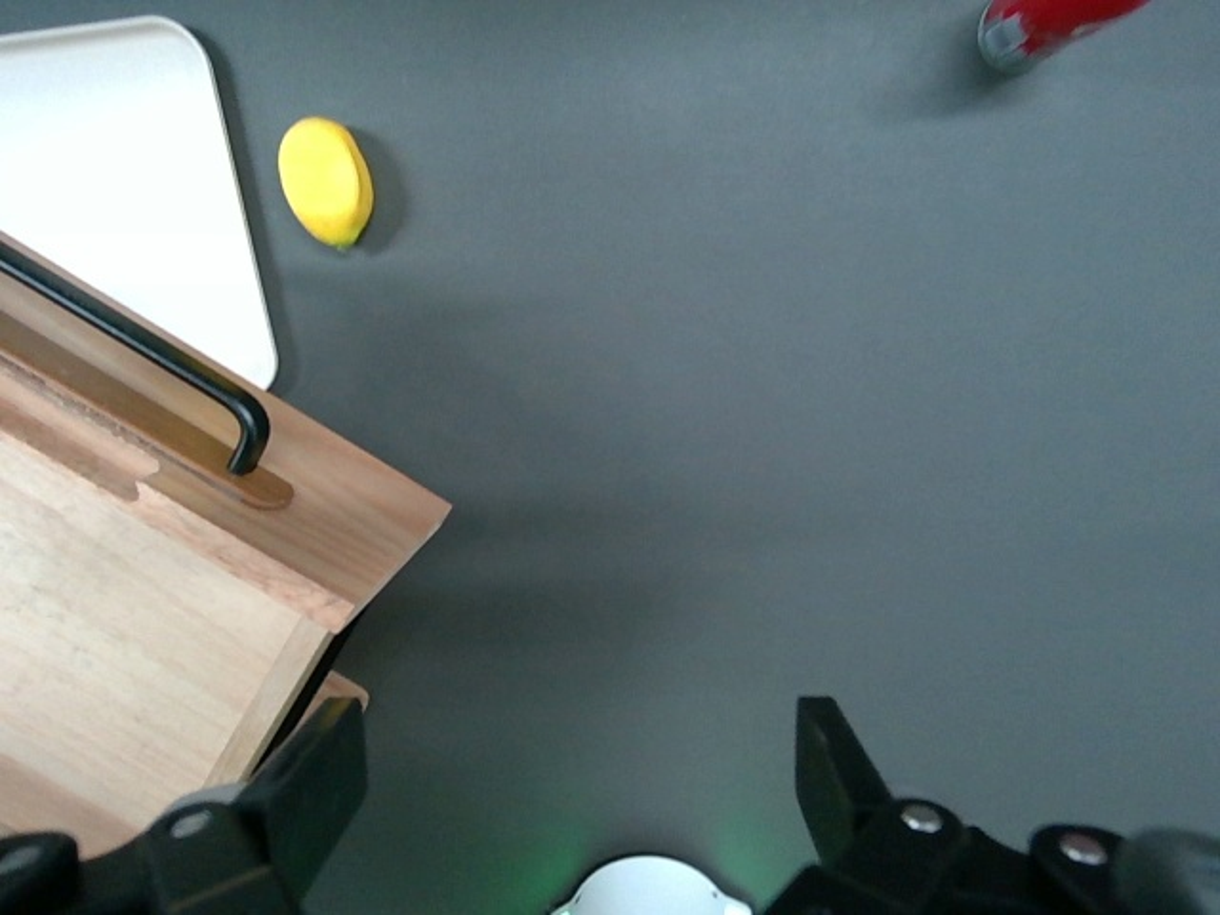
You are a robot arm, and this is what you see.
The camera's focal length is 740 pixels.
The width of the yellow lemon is 58 millimetres.
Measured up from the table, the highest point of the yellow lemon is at 42 millimetres.
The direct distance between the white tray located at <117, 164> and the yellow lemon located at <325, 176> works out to 174 millimetres.
